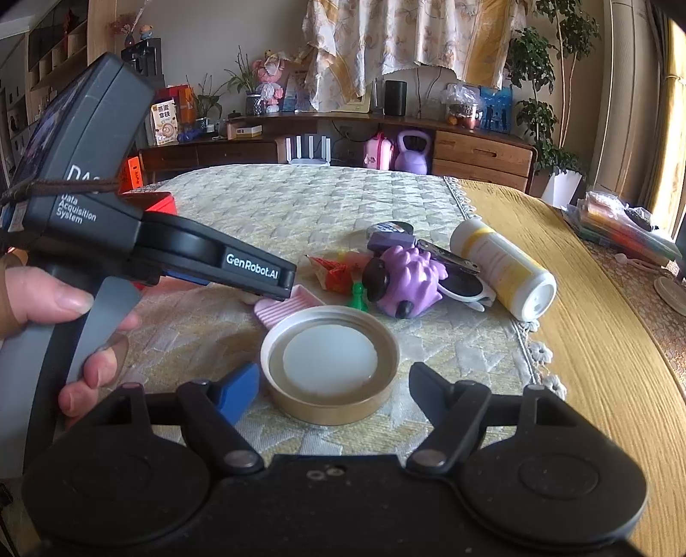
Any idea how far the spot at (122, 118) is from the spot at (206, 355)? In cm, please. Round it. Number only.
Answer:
16
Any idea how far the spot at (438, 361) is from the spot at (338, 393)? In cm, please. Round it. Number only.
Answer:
8
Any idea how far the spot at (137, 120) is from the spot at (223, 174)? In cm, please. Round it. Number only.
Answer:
46
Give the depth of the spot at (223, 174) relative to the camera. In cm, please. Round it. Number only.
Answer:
51
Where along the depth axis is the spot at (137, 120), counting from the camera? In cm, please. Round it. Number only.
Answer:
9
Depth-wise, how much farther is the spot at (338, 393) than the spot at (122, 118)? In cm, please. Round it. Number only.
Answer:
7
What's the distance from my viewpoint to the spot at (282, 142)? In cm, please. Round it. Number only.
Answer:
165
